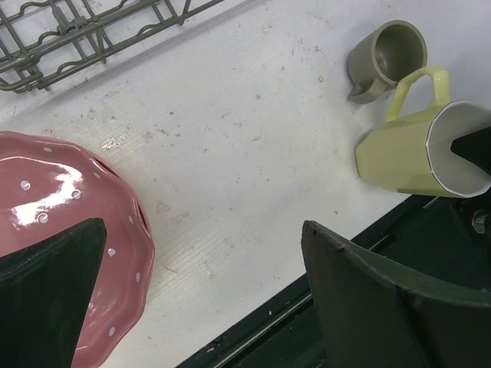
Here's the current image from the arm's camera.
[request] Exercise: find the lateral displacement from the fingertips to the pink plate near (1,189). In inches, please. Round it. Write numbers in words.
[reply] Six inches to the left.
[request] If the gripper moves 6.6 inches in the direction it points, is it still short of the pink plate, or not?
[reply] Nope.
